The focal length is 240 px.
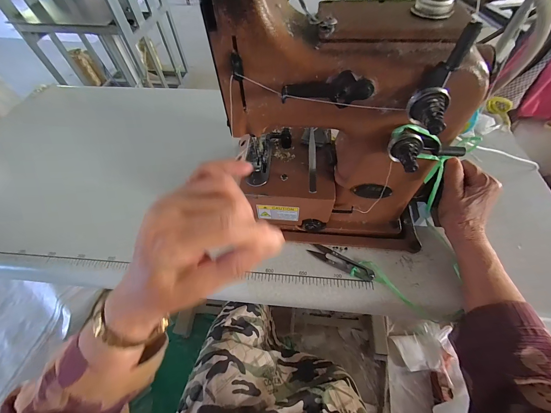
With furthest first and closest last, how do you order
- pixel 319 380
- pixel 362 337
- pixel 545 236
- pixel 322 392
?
pixel 362 337 > pixel 319 380 > pixel 322 392 > pixel 545 236

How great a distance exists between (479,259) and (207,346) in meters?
0.529

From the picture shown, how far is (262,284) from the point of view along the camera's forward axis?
1.182ft

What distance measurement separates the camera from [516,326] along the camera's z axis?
0.923ft

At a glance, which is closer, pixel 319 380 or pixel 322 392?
pixel 322 392

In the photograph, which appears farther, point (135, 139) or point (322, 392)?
point (135, 139)

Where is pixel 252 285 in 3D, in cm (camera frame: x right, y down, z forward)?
(-3.4, 11.8, 36.1)

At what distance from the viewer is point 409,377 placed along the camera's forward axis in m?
0.876

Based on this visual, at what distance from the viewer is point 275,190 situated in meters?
0.336

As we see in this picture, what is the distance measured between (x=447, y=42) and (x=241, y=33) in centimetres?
16.5

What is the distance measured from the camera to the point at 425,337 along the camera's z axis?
925 mm

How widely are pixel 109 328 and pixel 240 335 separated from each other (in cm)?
43.4

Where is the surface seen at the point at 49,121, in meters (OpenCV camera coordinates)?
(-0.743, -0.279, 0.793)

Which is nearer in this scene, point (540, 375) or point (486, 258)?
point (540, 375)

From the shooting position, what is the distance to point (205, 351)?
52.1 centimetres

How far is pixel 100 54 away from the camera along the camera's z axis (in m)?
2.002

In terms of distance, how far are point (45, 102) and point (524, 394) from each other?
49.19 inches

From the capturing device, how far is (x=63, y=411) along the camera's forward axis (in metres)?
0.186

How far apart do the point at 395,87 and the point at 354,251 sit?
24.6cm

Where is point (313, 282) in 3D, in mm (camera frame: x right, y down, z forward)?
(56, 113, 358)

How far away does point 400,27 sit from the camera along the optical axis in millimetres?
204

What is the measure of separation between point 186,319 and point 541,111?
1391mm

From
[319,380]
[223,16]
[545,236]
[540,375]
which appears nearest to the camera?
[223,16]
